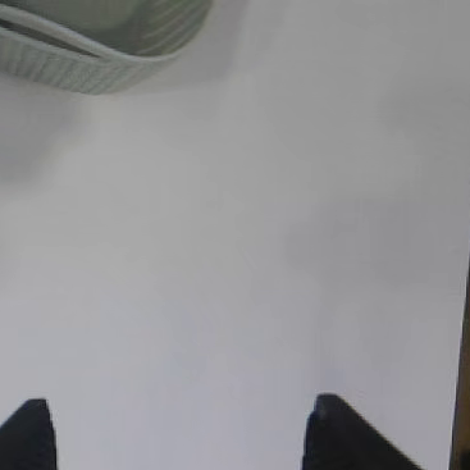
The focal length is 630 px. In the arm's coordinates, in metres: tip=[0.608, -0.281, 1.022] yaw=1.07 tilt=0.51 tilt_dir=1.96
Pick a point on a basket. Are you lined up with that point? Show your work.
Basket: at (68, 45)
Going straight down, the gripper lands at: (26, 314)
Error right in the picture ≈ 0.012 m
Error up in the picture ≈ 0.125 m
Picture right, in the arm's axes = (cos(yaw), sin(yaw)) = (cos(1.07), sin(1.07)) = (0.480, 0.877)
Picture up, in the arm's axes = (-sin(yaw), cos(yaw)) = (-0.877, 0.480)
Move = error right × picture right + error up × picture up = 0.012 × (0.480, 0.877) + 0.125 × (-0.877, 0.480) = (-0.104, 0.071) m
Goal = tip + move = (0.608, -0.281) + (-0.104, 0.071) = (0.504, -0.210) m
Length of the move = √((-0.104)² + 0.071²) = 0.126 m
Lined up (within 0.02 m)? 0.126 ≥ 0.02, so no
